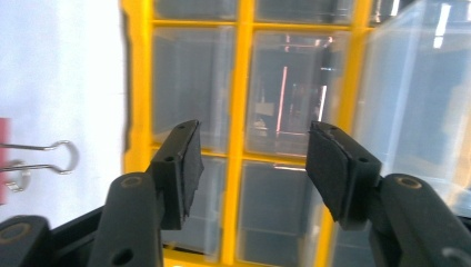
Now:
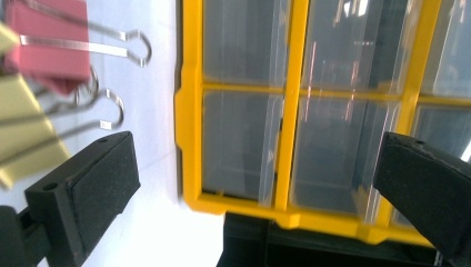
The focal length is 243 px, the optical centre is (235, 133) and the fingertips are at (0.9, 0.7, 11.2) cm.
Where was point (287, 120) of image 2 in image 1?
[230, 182]
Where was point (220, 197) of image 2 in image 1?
[171, 250]
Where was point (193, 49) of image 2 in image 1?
[141, 114]
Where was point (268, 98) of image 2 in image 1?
[212, 162]
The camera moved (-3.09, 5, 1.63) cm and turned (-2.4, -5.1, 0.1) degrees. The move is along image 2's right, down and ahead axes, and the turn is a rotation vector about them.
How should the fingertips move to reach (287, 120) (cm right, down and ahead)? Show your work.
Same point in image 1: (230, 182)
Lens distortion: small
Without the rotation = (230, 182) rotated by (2.4, 5.1, -0.1) degrees = (252, 172)
Disparity in y = 172 - 120 = 52 px
Pixels from centre = 172 - 133 = 39 px
Depth = (focal length × move down - pixels from centre × move ahead) / disparity = (243 × 5 - 39 × 1.63) / 52 = (1215 - 63.57) / 52 = 1151.43 / 52 = 22.1 cm
Right of the camera = (x - centre x) × depth / focal length = (287 - 235) × 22.1 / 243 = 4.7 cm
Down from the camera = (y - centre y) × depth / focal length = (120 - 133) × 22.1 / 243 = -1.2 cm
From the fingertips = (right, down, depth) - fingertips = (4.7, -1.2, 22.1) - (0.9, 0.7, 11.2) = (3.8, -1.9, 10.9) cm
Between the fingers? no
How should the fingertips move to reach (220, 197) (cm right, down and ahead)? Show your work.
Same point in image 1: (171, 250)
Lens distortion: small
Without the rotation = (171, 250) rotated by (2.4, 5.1, -0.1) degrees = (195, 236)
Disparity in y = 236 - 197 = 39 px
Pixels from centre = 236 - 133 = 103 px
Depth = (focal length × move down - pixels from centre × move ahead) / disparity = (243 × 5 - 103 × 1.63) / 39 = (1215 - 167.89) / 39 = 1047.11 / 39 = 26.8 cm
Right of the camera = (x - centre x) × depth / focal length = (220 - 235) × 26.8 / 243 = -1.7 cm
Down from the camera = (y - centre y) × depth / focal length = (197 - 133) × 26.8 / 243 = 7.1 cm
From the fingertips = (right, down, depth) - fingertips = (-1.7, 7.1, 26.8) - (0.9, 0.7, 11.2) = (-2.6, 6.4, 15.6) cm
Between the fingers? no
